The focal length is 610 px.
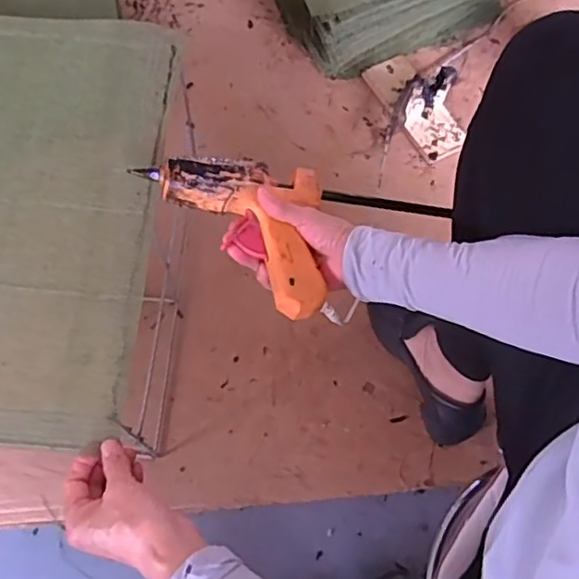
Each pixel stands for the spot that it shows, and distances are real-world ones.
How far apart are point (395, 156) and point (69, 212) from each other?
0.529 meters

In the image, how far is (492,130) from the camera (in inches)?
21.27

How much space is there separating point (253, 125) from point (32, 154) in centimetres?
41.2

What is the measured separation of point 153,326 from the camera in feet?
2.691

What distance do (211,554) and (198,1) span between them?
3.046ft

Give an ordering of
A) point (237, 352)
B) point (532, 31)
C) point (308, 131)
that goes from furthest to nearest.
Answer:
point (308, 131)
point (237, 352)
point (532, 31)

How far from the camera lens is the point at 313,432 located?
0.787 m

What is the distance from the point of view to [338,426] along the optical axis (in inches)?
31.08

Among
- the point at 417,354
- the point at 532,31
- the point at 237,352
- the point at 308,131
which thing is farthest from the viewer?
the point at 308,131

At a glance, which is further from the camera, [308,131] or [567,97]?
[308,131]

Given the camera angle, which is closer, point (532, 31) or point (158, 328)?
point (532, 31)

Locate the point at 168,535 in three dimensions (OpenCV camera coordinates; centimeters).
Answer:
(-8.5, 17.1, 43.4)

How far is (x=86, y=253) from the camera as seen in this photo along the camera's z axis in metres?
0.572

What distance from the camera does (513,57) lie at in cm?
50.5

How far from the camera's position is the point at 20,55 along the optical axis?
2.143 feet

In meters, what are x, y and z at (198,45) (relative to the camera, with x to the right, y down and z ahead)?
(-0.152, -0.409, 1.000)

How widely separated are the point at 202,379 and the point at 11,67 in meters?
0.433

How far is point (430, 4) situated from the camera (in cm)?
94.1

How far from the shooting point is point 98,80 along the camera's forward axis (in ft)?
2.094

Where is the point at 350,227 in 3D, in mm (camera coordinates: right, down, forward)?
(57, -59, 574)

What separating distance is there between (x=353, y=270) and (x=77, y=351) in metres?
0.257

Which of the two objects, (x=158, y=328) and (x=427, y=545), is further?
(x=158, y=328)

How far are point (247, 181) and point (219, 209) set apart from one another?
0.038 m
